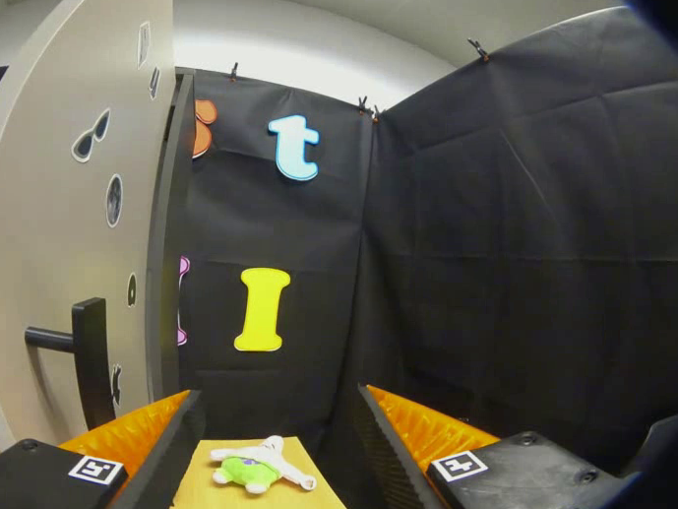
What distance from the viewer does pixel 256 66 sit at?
0.538m

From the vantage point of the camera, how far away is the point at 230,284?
45.2cm

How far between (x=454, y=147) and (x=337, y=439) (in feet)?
1.965

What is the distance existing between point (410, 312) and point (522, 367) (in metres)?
0.202

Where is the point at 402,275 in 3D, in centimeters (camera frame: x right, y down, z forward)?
(10.0, 3.6, 48.3)

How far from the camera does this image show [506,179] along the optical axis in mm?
332

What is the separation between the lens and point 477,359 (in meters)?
0.337

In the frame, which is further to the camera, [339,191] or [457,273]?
[339,191]

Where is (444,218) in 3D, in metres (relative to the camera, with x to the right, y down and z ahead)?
(0.149, -0.056, 0.424)

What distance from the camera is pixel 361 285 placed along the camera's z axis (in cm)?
55.9

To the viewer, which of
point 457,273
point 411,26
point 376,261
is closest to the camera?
point 457,273

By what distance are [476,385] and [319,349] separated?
28.9 centimetres

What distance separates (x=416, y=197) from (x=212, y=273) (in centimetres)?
33.8

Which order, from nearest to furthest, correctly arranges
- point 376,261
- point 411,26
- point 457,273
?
1. point 457,273
2. point 376,261
3. point 411,26

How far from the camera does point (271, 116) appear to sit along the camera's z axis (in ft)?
1.636

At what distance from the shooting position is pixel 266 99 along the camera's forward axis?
0.497 m

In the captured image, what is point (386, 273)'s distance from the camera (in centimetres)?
52.0

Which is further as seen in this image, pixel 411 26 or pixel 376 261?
pixel 411 26

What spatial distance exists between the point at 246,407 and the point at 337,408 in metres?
0.176

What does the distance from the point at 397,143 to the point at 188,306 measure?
0.470 meters

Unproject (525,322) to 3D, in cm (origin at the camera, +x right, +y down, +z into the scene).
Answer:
(20.5, 8.0, 29.2)

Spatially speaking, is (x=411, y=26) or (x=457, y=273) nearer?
(x=457, y=273)

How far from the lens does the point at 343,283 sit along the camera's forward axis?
1.837ft
